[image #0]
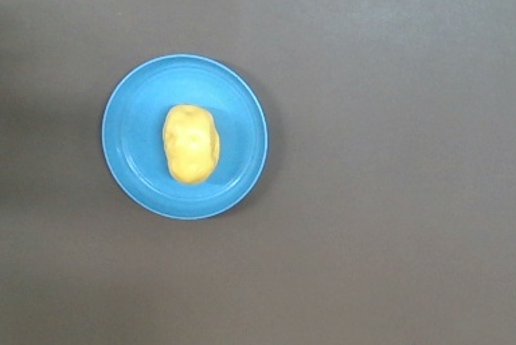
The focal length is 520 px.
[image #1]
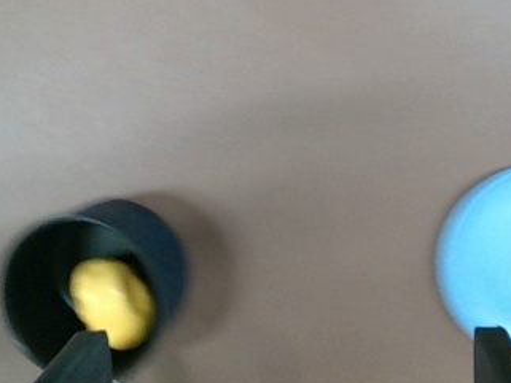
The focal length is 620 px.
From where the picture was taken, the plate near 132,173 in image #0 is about 25.4 inches away.
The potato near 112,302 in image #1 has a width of 4.0 inches.
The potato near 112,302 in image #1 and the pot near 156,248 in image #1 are 2.9 inches apart.
